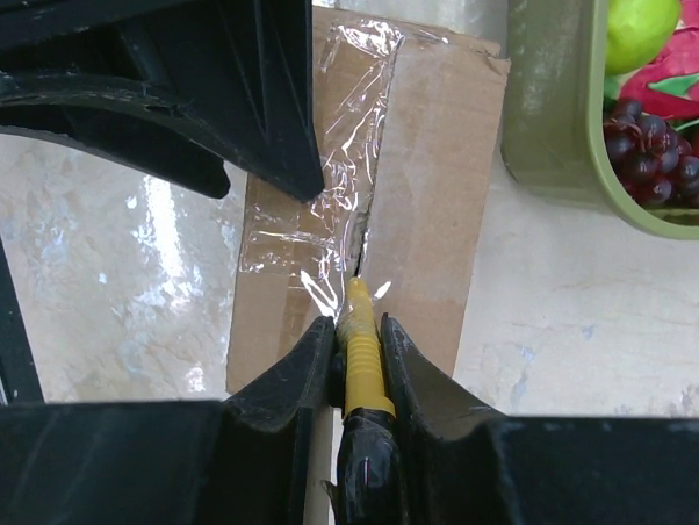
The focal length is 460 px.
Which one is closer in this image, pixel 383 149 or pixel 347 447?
pixel 347 447

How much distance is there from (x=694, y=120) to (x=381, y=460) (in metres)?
0.414

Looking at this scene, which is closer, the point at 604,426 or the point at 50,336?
the point at 604,426

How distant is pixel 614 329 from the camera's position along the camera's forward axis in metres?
0.465

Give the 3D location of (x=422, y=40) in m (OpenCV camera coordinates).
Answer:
(0.030, -0.091, 0.186)

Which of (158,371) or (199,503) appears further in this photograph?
(158,371)

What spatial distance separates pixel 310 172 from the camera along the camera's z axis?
0.587ft

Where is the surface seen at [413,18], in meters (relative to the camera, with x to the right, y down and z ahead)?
(0.056, -0.212, 0.395)

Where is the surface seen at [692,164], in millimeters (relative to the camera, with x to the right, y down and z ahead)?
(246, -71, 318)

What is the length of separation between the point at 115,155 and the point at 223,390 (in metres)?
0.296

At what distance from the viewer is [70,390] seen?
1.341 feet

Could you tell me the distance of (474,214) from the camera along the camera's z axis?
0.659 ft

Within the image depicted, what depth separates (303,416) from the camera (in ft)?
0.240

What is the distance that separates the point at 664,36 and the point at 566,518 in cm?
36.4

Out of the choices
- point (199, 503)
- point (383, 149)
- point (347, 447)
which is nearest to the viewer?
point (199, 503)

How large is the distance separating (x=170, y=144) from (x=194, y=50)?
2.89 inches

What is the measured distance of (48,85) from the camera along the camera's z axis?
93 mm

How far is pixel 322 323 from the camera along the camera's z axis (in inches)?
5.42

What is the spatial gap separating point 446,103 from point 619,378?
1.384ft

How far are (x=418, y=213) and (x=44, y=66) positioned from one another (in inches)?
5.42

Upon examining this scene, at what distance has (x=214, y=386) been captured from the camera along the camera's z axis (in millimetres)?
423

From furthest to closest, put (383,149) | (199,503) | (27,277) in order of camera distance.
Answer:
(27,277) > (383,149) > (199,503)

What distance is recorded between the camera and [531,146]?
1.143 ft
